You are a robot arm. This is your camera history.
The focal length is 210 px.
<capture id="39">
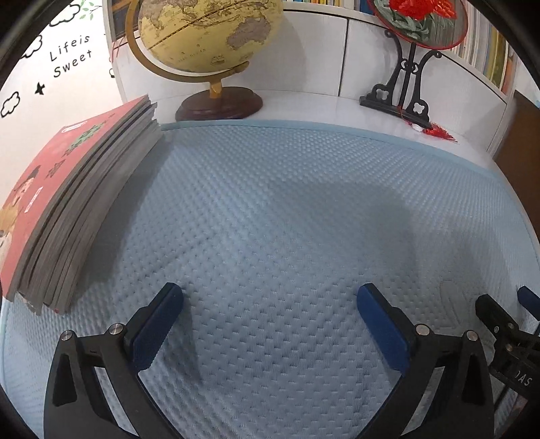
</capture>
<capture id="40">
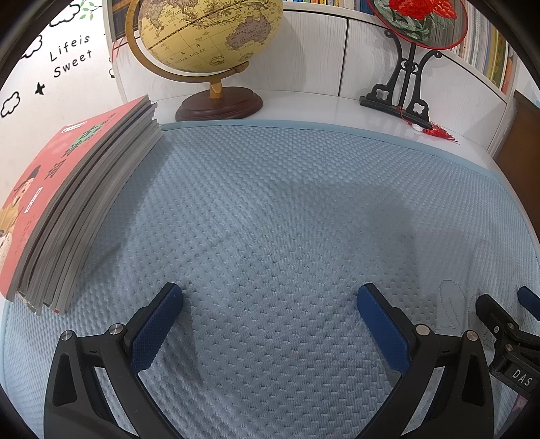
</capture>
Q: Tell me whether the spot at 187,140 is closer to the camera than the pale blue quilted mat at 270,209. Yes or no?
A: no
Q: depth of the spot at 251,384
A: Somewhere near 0.079 m.
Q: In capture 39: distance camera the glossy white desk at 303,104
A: It's about 0.288 m away.
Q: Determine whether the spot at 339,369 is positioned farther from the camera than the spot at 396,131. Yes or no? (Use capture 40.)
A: no
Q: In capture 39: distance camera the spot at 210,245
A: Depth: 0.124 m.
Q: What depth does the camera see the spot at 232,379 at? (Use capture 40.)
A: It's 0.080 m away.
